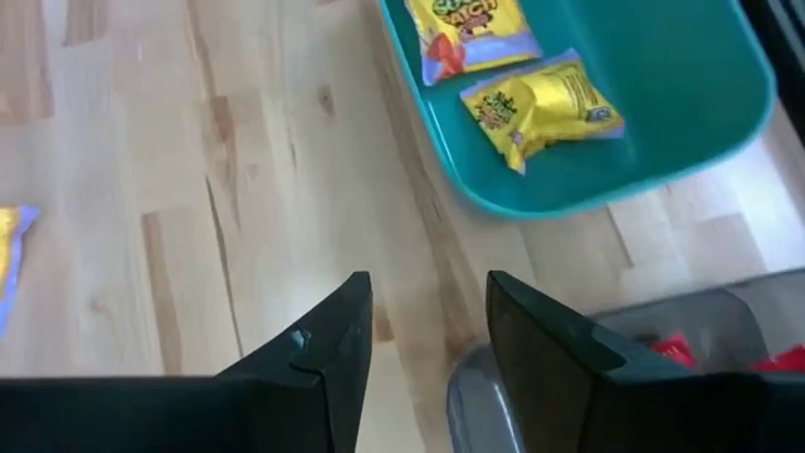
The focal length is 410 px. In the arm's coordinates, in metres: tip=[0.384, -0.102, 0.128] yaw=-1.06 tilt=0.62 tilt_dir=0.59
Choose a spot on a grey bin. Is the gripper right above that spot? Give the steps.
Grey bin: at (476, 405)
Going straight down, the gripper lands at: (431, 314)
Offset right in the image ≈ 0.024 m
Offset up in the image ≈ -0.049 m
Image right, in the arm's axes = (cos(yaw), sin(yaw)) = (cos(-1.06), sin(-1.06)) = (0.489, -0.872)
Image up, in the arm's axes = (-sin(yaw), cos(yaw)) = (0.872, 0.489)
Move = offset right × image right + offset up × image up = 0.024 × (0.489, -0.872) + (-0.049) × (0.872, 0.489) = (-0.031, -0.045) m
New position = tip + move = (0.384, -0.102) + (-0.031, -0.045) = (0.353, -0.147) m
Distance to move = √((-0.031)² + (-0.045)²) = 0.055 m
Lined up (within 0.02 m)? 0.055 ≥ 0.02, so no
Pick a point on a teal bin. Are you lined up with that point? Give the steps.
Teal bin: at (705, 107)
Going straight down, the gripper lands at: (431, 314)
Offset right in the image ≈ 0.133 m
Offset up in the image ≈ 0.095 m
Image right, in the arm's axes = (cos(yaw), sin(yaw)) = (cos(-1.06), sin(-1.06)) = (0.489, -0.872)
Image up, in the arm's axes = (-sin(yaw), cos(yaw)) = (0.872, 0.489)
Move = offset right × image right + offset up × image up = 0.133 × (0.489, -0.872) + 0.095 × (0.872, 0.489) = (0.148, -0.070) m
New position = tip + move = (0.384, -0.102) + (0.148, -0.070) = (0.532, -0.172) m
Distance to move = √(0.148² + (-0.070)²) = 0.164 m
Lined up (within 0.02 m)? 0.164 ≥ 0.02, so no
